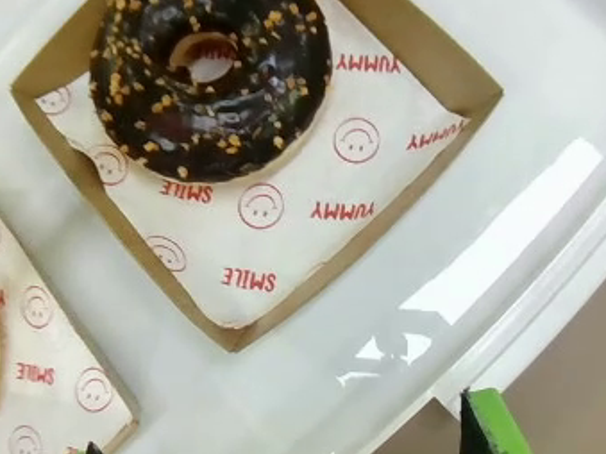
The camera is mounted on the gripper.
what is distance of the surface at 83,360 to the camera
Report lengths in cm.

24.1 centimeters

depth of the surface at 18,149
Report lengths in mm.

259 millimeters

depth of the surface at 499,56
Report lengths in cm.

24.4 centimeters

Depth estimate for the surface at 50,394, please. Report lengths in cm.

23.9 centimeters

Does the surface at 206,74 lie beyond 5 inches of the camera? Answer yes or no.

yes

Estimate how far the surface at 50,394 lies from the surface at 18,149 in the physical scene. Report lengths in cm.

10.5 centimeters

